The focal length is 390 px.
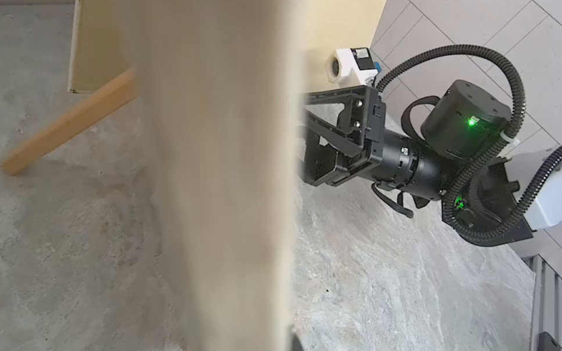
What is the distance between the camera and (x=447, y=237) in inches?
24.90

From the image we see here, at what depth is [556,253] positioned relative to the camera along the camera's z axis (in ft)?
2.61

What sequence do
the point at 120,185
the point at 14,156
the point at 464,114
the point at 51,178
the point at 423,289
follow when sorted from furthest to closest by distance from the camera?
the point at 423,289
the point at 464,114
the point at 120,185
the point at 51,178
the point at 14,156

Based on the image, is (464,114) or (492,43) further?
(492,43)

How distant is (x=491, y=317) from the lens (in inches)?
22.89

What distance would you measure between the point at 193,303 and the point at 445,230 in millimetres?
639

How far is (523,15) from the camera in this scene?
0.68 m

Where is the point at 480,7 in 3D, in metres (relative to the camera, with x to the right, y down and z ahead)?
(0.361, -0.289, 0.703)

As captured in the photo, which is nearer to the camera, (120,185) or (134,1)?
(134,1)

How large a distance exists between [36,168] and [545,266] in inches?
33.52

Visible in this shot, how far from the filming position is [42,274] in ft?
0.93

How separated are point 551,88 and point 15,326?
0.82 m

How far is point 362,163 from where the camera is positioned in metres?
0.41

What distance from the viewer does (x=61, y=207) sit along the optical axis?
316 mm

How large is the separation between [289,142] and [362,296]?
42.5 centimetres

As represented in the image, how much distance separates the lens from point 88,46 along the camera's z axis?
0.29 meters

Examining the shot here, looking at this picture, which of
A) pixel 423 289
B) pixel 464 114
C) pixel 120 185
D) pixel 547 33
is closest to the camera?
pixel 120 185

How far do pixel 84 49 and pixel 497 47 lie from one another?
708 millimetres

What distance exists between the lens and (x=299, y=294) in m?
0.41

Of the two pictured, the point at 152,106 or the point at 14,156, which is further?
the point at 14,156

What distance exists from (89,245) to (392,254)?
1.224 ft

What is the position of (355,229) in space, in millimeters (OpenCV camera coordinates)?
(93, 62, 518)

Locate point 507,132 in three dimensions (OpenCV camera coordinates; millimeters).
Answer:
(219, -41, 391)
